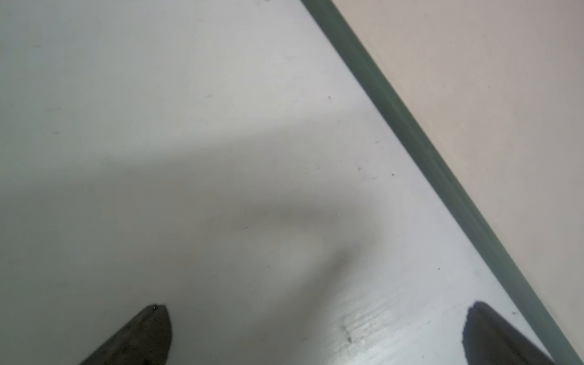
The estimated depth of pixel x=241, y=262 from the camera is 11.3cm.
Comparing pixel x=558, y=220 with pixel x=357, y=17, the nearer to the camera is pixel x=357, y=17.
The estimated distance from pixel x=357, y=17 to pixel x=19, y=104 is 11.8cm.
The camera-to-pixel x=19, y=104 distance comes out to 9.6cm.
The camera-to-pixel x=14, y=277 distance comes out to 9.6cm.
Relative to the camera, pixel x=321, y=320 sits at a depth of 12.1cm.
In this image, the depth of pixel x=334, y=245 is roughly 12.3cm.
